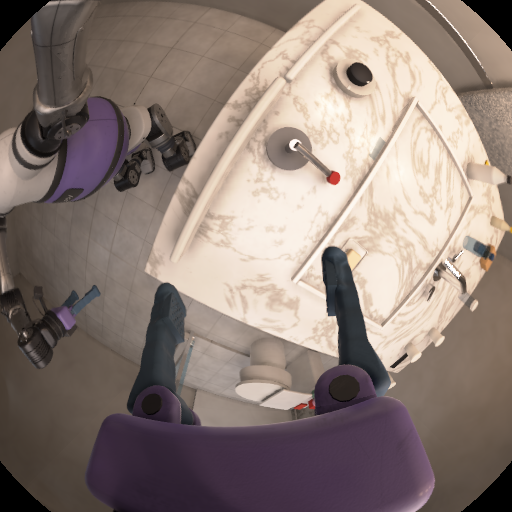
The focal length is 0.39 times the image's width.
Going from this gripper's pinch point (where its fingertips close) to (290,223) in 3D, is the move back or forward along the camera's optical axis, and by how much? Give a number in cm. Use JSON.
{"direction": "forward", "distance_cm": 38.3}

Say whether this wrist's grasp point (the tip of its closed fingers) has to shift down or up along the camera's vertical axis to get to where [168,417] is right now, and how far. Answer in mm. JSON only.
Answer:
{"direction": "down", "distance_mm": 34}

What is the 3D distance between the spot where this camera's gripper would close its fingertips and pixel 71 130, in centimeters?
41.5

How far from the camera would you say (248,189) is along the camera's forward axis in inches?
18.84

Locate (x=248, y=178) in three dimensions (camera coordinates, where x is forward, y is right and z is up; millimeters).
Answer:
(467, -19, 193)

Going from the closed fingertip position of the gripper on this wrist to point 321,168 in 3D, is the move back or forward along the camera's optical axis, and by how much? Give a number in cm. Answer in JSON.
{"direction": "forward", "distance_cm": 26.1}

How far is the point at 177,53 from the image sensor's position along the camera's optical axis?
82.4cm

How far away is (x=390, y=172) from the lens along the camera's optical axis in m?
0.45

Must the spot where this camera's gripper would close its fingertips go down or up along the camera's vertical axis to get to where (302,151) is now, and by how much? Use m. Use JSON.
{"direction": "up", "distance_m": 0.233}

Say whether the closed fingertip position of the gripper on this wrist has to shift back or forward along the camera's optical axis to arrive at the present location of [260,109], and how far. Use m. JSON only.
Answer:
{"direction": "forward", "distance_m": 0.184}

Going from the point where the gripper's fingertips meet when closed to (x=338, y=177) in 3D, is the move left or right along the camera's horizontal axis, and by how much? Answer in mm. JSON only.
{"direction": "right", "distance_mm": 202}

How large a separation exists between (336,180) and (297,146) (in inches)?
5.36

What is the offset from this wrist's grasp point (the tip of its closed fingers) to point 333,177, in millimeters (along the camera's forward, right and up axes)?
(280, 187, 202)

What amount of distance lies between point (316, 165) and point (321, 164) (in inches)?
0.48

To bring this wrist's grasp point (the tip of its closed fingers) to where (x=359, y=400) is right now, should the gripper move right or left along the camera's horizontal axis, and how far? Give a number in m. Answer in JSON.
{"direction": "right", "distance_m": 0.034}

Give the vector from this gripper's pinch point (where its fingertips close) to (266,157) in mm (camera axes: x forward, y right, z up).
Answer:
(311, 31, 261)

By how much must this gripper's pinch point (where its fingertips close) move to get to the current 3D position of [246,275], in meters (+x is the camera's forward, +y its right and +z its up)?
(0.446, -0.023, -0.039)

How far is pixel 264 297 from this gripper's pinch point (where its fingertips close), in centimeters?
49.4

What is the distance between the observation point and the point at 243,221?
51.3 cm
